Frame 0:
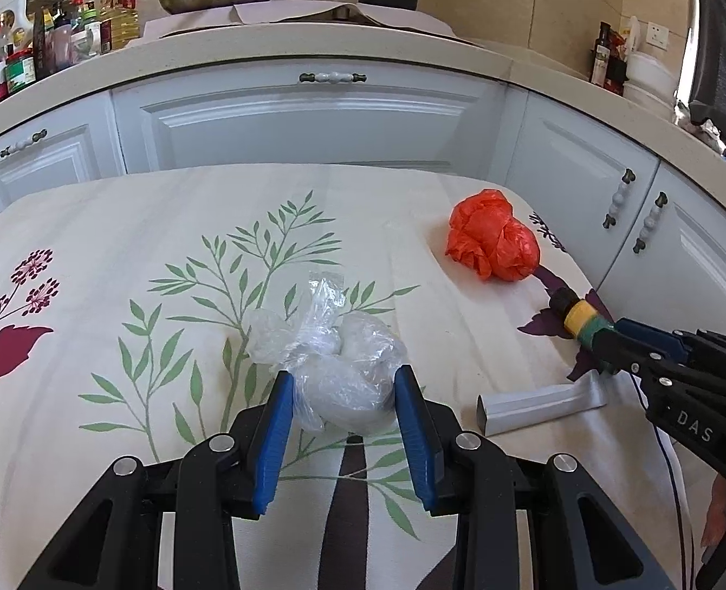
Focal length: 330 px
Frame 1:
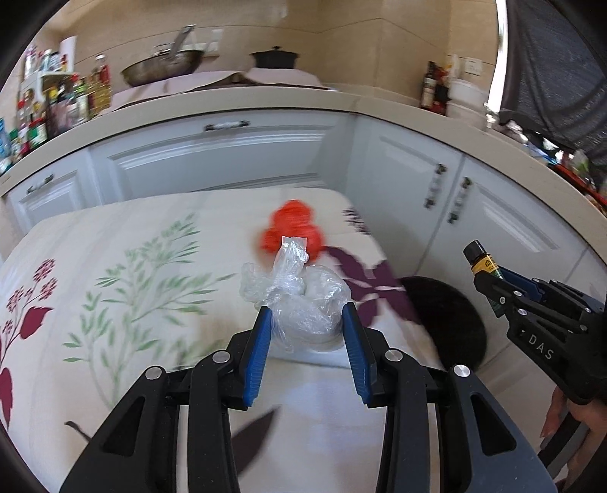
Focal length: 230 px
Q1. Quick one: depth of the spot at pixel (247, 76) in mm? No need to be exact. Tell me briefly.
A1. About 476 millimetres from the camera.

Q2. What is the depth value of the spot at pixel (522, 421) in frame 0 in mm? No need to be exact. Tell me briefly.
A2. I'd estimate 143 millimetres.

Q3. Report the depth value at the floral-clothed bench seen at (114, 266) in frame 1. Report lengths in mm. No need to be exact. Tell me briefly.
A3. 209 millimetres, roughly.

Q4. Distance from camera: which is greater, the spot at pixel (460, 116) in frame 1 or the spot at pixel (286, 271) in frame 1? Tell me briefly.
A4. That would be the spot at pixel (460, 116) in frame 1.

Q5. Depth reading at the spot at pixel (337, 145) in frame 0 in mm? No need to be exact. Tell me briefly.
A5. Looks like 586 millimetres.

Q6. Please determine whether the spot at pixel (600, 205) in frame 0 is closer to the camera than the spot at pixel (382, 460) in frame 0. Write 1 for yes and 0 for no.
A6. 0

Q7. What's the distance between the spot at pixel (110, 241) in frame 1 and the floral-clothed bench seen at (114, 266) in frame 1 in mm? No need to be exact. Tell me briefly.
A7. They're about 64 millimetres apart.

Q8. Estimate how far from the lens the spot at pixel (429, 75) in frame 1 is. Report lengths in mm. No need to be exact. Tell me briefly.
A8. Approximately 601 millimetres.

